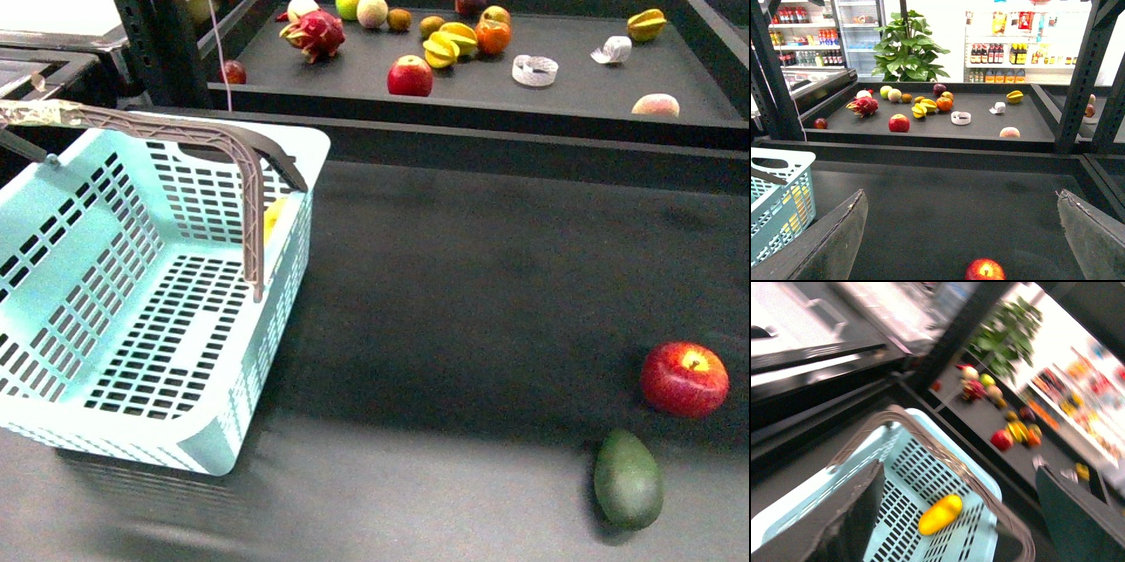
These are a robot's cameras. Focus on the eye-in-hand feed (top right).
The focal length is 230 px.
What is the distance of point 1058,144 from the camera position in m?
0.788

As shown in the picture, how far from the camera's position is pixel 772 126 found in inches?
34.96

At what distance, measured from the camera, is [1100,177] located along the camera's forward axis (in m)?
0.685

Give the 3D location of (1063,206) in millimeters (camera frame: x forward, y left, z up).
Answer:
(96, -52, -26)

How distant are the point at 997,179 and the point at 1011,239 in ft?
0.747

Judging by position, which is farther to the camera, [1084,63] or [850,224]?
[1084,63]

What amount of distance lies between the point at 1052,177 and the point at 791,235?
769mm

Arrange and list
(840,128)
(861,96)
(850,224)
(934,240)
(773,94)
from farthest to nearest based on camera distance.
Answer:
(861,96) > (840,128) > (773,94) > (934,240) > (850,224)

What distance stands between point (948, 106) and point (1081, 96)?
68.8 cm

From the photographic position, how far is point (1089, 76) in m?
0.666

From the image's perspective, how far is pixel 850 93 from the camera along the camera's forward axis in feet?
4.768

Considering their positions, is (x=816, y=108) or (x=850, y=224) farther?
(x=816, y=108)

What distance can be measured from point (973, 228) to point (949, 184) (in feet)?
0.600

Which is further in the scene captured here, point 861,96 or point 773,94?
point 861,96

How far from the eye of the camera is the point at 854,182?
77.9cm

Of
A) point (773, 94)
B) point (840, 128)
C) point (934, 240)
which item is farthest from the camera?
point (840, 128)

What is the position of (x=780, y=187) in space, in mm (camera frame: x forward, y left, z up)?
(455, 310, -88)

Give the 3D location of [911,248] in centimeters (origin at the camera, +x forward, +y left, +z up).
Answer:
(56.3, 6.5, -25.8)

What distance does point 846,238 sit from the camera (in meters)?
0.082

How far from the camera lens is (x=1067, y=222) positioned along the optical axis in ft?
0.306

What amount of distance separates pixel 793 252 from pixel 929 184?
2.314 feet

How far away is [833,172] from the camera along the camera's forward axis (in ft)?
2.736

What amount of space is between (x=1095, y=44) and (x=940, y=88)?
37.49 inches
